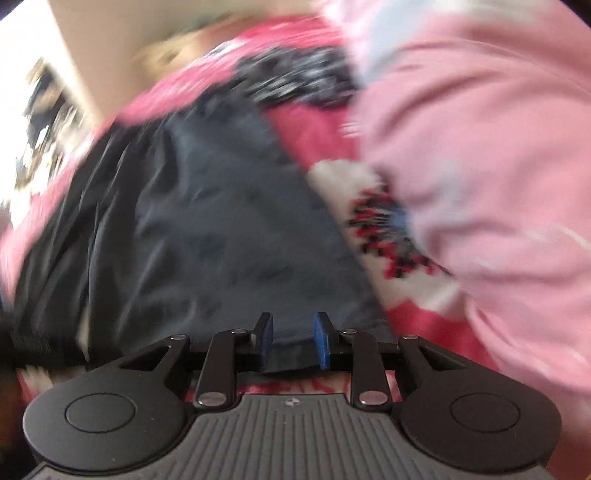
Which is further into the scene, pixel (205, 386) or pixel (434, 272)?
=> Pixel (434, 272).
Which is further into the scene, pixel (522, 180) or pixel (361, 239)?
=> Pixel (361, 239).
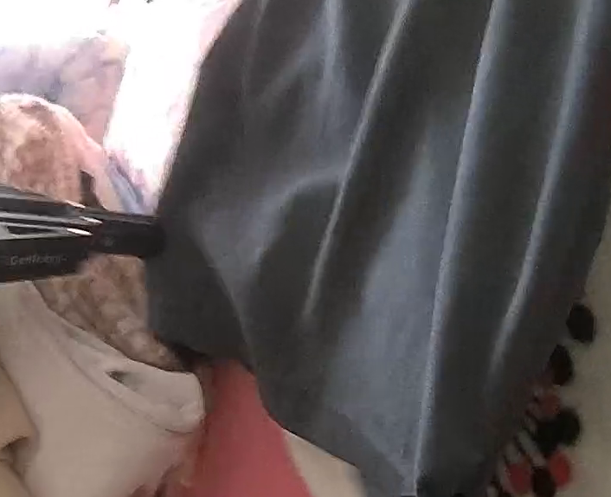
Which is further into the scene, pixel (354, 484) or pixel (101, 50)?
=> Pixel (101, 50).
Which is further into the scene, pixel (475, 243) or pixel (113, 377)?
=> Pixel (113, 377).
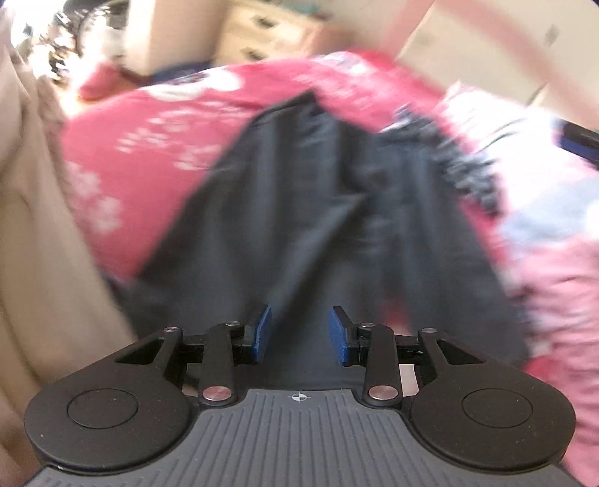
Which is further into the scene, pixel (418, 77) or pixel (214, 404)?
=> Pixel (418, 77).
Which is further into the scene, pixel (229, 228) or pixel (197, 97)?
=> Pixel (197, 97).
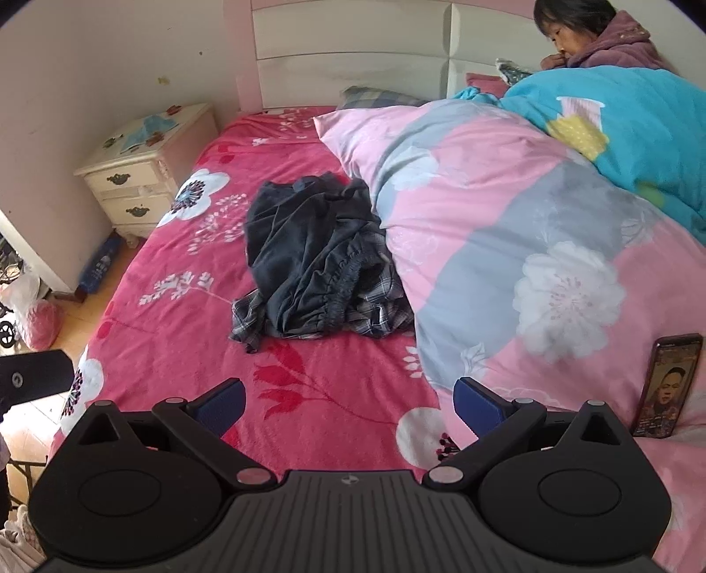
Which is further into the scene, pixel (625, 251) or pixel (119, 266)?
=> Pixel (119, 266).
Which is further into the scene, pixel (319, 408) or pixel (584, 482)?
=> Pixel (319, 408).
